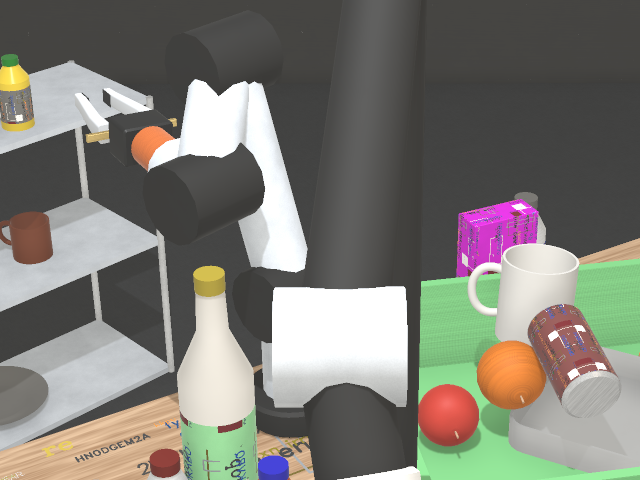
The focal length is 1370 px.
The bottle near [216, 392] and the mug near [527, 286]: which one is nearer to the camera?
the bottle
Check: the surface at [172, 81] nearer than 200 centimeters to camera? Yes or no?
yes
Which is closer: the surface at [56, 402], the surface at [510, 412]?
the surface at [510, 412]
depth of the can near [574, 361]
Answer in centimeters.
144 centimeters
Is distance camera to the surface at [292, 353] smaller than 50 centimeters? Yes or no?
no
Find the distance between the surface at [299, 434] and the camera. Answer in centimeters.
157 centimeters
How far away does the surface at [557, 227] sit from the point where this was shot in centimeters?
348 centimeters
